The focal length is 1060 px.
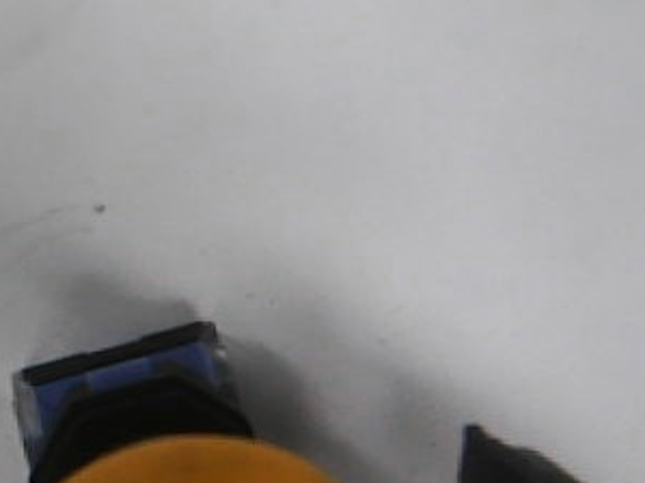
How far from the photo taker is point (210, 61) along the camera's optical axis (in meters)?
0.162

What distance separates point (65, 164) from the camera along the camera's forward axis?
158 mm

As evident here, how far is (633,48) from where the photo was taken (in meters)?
0.178

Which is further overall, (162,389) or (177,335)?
(177,335)

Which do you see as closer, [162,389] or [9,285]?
[162,389]

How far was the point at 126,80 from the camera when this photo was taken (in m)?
0.159

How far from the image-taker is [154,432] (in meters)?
0.128

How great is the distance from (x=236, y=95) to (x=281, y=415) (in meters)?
0.051

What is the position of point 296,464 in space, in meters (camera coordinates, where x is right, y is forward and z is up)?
(-0.002, 0.093, -0.020)

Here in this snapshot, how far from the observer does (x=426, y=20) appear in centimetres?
17.0

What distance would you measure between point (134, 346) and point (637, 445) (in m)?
0.088

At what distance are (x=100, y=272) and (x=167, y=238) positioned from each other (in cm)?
1.2

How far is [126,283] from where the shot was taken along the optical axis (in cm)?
16.0

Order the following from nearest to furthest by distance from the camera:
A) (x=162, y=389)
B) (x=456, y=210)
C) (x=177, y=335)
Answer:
(x=162, y=389)
(x=177, y=335)
(x=456, y=210)

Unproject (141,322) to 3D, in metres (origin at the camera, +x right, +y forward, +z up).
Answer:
(-0.028, 0.161, -0.012)

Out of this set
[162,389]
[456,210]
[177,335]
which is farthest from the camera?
[456,210]

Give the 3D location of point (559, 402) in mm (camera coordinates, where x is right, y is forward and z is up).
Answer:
(39, 178, -26)

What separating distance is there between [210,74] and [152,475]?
8.6 cm

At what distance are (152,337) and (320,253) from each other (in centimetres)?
3.1

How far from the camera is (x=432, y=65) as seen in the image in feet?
0.558

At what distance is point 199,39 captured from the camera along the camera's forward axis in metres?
0.161

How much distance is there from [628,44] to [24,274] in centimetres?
10.3

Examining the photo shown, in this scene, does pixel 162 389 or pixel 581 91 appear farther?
pixel 581 91
